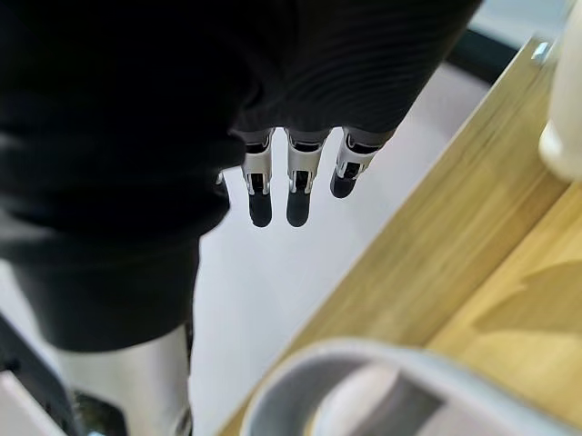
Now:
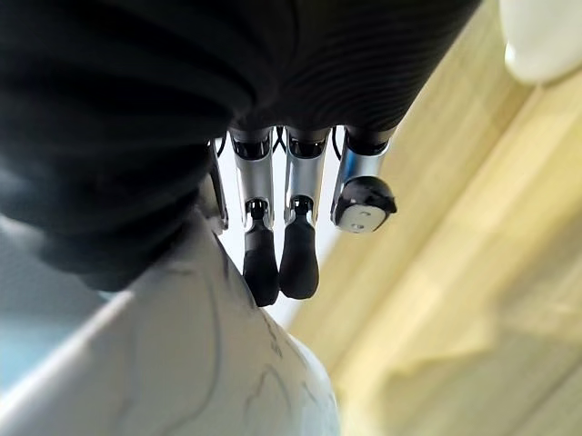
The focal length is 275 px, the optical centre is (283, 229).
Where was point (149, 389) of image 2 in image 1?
out of view
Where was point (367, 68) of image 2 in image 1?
on the gripper
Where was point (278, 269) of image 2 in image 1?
on the gripper
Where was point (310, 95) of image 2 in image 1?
on the gripper
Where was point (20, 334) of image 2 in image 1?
out of view
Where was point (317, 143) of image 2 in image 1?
on the gripper
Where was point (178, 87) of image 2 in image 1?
on the gripper
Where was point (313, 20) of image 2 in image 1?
on the gripper
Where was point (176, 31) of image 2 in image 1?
on the gripper
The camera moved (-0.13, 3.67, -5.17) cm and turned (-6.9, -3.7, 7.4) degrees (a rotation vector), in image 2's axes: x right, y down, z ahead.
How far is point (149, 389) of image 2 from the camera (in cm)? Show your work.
In image 1: out of view, so can't triangulate
Depth ≈ 5.1 cm
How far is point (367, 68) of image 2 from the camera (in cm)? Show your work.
In image 1: it moves with the camera, so can't triangulate
Depth ≈ 5.8 cm
